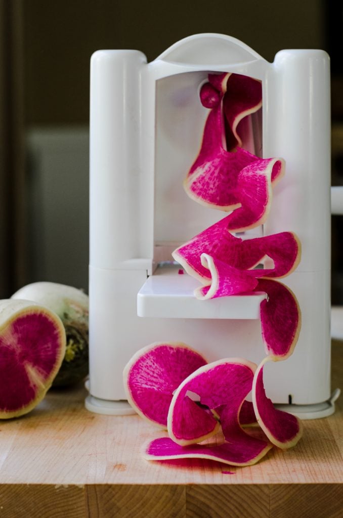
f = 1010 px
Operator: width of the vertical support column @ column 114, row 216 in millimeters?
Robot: 28 mm
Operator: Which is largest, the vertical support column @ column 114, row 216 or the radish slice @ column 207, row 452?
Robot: the vertical support column
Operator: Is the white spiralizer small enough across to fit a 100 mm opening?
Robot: nope
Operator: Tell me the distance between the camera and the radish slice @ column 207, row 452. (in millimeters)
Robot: 528 mm
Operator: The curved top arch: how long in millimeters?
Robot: 61 mm
